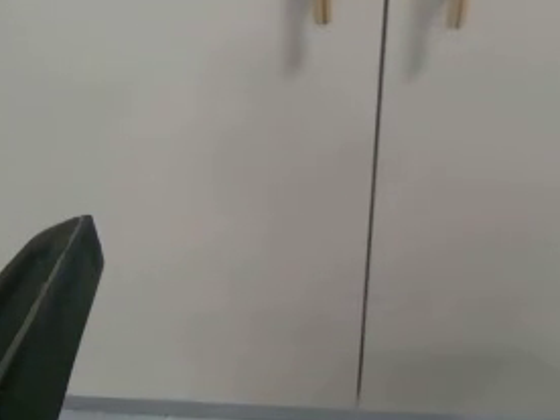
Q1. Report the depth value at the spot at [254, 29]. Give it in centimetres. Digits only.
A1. 43.7

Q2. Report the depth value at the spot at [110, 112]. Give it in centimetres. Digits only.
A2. 48.7

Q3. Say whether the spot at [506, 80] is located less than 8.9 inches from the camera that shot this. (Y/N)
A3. N

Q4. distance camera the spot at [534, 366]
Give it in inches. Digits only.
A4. 24.7

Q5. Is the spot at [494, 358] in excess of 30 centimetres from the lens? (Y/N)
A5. Y

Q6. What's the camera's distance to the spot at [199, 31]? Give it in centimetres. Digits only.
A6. 44.2

